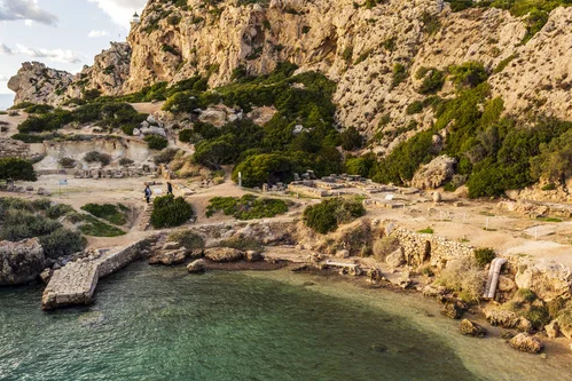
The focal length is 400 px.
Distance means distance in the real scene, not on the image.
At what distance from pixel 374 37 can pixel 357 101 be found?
11.5 m

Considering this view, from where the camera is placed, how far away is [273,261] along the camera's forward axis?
91.4 feet

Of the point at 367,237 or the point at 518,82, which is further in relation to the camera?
the point at 518,82

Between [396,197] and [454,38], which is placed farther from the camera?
[454,38]

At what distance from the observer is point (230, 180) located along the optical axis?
1824 inches

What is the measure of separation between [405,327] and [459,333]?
2.31m

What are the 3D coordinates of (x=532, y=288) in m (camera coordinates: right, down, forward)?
(11.77, 4.71, 18.70)

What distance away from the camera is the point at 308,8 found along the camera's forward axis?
7401cm

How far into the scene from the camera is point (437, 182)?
39.7 meters

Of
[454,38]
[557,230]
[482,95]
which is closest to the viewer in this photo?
[557,230]

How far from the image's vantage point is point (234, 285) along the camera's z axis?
23721 millimetres

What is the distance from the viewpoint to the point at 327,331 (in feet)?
58.6

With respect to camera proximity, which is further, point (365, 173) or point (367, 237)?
point (365, 173)

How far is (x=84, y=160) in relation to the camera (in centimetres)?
5281

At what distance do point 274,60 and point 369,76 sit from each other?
24271 millimetres

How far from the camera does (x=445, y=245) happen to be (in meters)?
23.7

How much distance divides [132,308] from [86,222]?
13.8 m

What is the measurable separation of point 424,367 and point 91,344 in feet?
43.8

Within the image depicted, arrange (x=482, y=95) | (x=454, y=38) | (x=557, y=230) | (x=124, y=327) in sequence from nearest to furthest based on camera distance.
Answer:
1. (x=124, y=327)
2. (x=557, y=230)
3. (x=482, y=95)
4. (x=454, y=38)

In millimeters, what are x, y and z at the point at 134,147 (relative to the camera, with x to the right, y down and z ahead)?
(-20477, -5875, 55932)

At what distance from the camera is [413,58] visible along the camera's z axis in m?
56.4

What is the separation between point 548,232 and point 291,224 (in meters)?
17.5

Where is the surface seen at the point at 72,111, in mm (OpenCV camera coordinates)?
(-32784, -12142, 64066)
